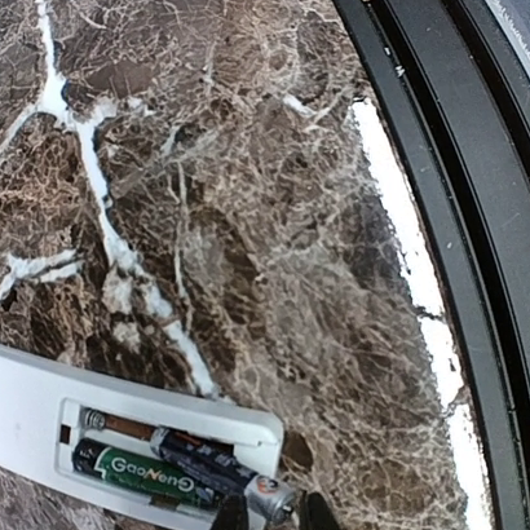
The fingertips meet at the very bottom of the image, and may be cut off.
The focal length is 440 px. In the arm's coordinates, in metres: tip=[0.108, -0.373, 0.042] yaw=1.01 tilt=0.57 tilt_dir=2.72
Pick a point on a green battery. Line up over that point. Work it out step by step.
Green battery: pixel (127, 469)
Going straight down, the gripper lands at: (275, 509)
Offset right in the image ≈ -0.041 m
Offset up in the image ≈ 0.005 m
Image right, in the arm's axes = (cos(yaw), sin(yaw)) = (cos(1.01), sin(1.01)) = (0.532, 0.847)
Image up, in the arm's axes = (-sin(yaw), cos(yaw)) = (-0.847, 0.532)
Move = offset right × image right + offset up × image up = -0.041 × (0.532, 0.847) + 0.005 × (-0.847, 0.532) = (-0.026, -0.032) m
Goal = tip + move = (0.108, -0.373) + (-0.026, -0.032) = (0.082, -0.405) m
Length of the move = √((-0.026)² + (-0.032)²) = 0.041 m
Lined up before the move (within 0.02 m)? 0.041 ≥ 0.02, so no
